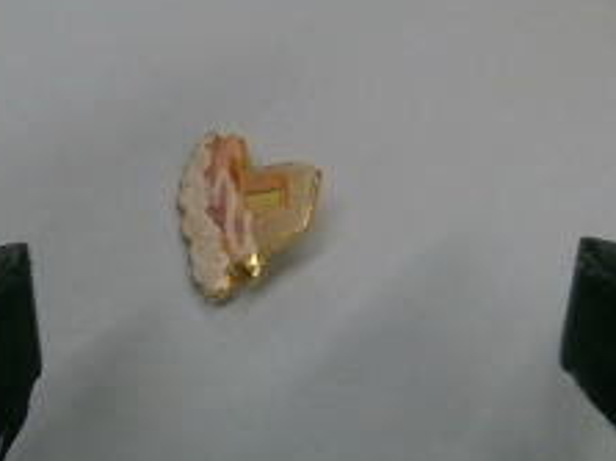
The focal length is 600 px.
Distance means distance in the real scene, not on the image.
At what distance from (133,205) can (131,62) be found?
44mm

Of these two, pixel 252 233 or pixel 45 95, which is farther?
pixel 45 95

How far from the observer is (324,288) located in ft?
0.417

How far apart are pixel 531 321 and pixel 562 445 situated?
24 millimetres

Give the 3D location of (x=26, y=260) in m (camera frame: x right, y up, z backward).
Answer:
(-0.040, -0.004, -0.081)

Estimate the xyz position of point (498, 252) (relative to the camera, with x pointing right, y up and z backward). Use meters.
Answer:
(0.041, -0.005, -0.135)

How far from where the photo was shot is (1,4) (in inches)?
6.28

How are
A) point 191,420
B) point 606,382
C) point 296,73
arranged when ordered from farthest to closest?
point 296,73 > point 191,420 > point 606,382

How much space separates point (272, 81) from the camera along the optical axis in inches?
6.04

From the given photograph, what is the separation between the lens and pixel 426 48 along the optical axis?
16.4 centimetres

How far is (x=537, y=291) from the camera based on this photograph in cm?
13.2

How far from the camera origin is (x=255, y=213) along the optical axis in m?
0.123

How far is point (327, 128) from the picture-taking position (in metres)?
0.148

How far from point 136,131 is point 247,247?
0.046 m

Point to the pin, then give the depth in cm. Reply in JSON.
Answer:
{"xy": [247, 211], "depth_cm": 12.4}

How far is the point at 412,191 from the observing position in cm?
14.1

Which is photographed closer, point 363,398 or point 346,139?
point 363,398
